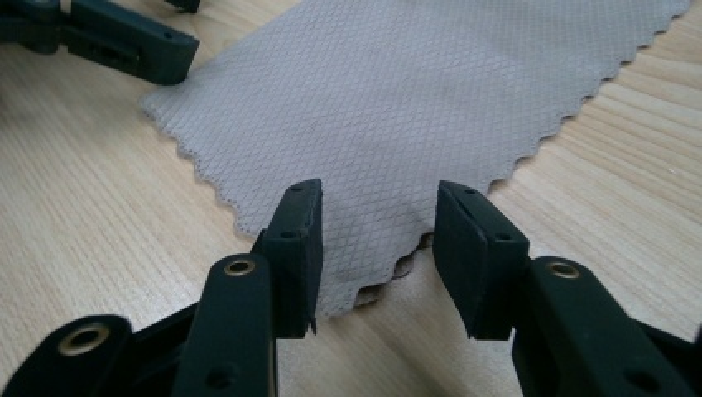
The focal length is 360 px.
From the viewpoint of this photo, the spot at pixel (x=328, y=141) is 13.4 centimetres away.
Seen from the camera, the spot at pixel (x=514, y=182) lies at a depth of 12.0 centimetres.
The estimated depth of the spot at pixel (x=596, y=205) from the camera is 11.4 centimetres.
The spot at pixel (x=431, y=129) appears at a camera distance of 13.2 centimetres.
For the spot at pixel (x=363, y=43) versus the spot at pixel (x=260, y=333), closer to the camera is the spot at pixel (x=260, y=333).
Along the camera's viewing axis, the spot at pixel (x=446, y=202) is 8.5 centimetres out.
